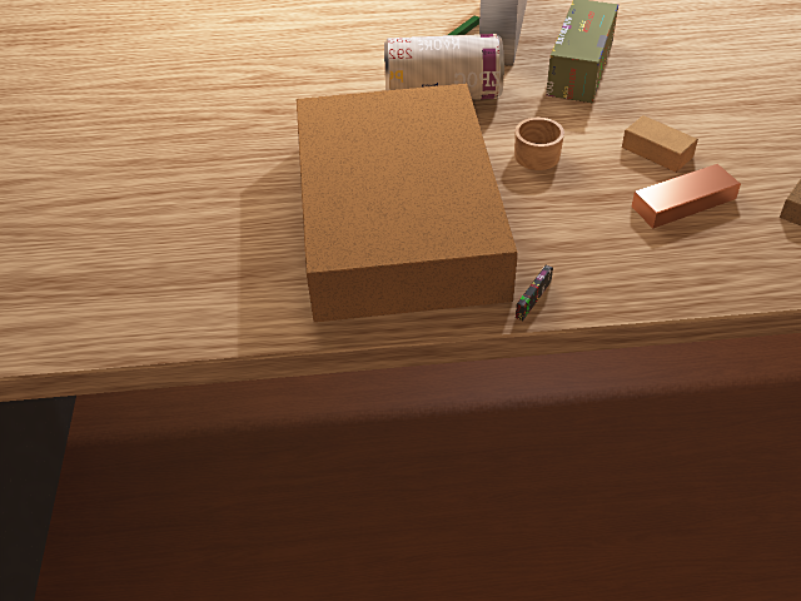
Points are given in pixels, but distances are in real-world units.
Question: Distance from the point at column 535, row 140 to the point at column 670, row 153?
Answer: 132 millimeters

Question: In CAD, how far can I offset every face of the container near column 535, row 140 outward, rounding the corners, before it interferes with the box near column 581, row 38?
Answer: 81 millimeters

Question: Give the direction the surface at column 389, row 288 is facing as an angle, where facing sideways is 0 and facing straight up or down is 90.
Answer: 0°

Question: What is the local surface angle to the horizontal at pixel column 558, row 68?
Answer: 90°

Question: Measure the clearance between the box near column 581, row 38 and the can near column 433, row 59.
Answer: 49 millimeters

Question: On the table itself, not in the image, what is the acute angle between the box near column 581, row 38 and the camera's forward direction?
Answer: 21°

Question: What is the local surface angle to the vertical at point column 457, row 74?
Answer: 21°

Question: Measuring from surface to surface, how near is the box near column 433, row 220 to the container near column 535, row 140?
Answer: 40 millimeters

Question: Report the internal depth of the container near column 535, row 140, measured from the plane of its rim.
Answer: 27 millimeters

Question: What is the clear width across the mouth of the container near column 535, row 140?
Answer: 40 millimeters

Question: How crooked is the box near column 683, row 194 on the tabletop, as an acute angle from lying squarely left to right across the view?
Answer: 24°

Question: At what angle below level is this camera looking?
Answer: 47°

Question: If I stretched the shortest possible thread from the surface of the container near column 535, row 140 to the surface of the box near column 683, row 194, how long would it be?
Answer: 89 millimeters

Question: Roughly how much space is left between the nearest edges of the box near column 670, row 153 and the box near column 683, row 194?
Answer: 23 millimeters

